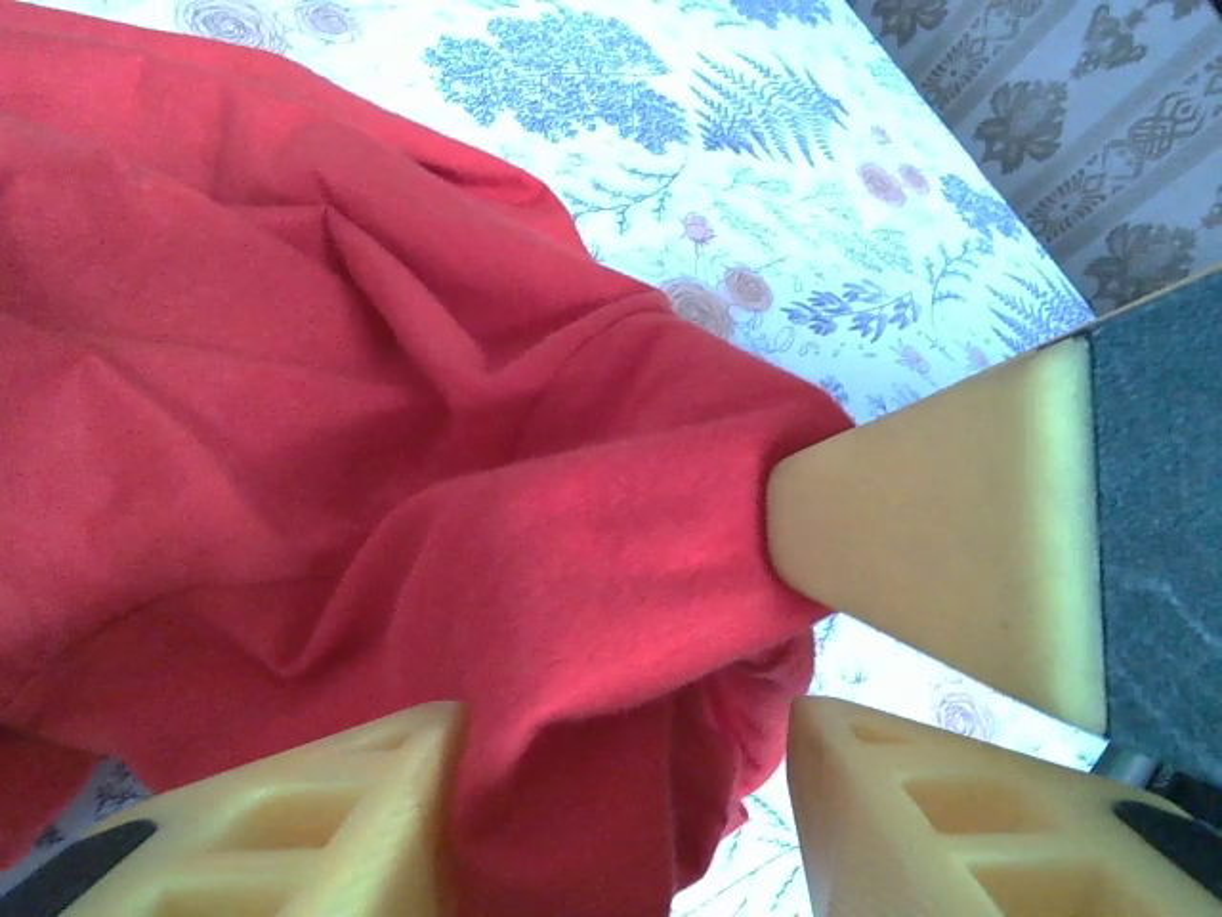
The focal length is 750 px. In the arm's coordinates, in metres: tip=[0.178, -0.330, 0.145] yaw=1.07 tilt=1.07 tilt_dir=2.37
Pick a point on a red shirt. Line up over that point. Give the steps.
Red shirt: pixel (354, 453)
Where the gripper would land: (631, 732)
Error right in the image ≈ -0.035 m
Error up in the image ≈ 0.079 m
Image right, in the arm's axes = (cos(yaw), sin(yaw)) = (cos(1.07), sin(1.07)) = (0.480, 0.877)
Image up, in the arm's axes = (-sin(yaw), cos(yaw)) = (-0.877, 0.480)
Move = error right · image right + error up · image up = -0.035 · (0.480, 0.877) + 0.079 · (-0.877, 0.480) = (-0.086, 0.007) m
New position = tip + move = (0.178, -0.330) + (-0.086, 0.007) = (0.092, -0.323) m
Distance to move = √((-0.086)² + 0.007²) = 0.086 m
Lined up already (within 0.02 m)? 0.086 ≥ 0.02, so no
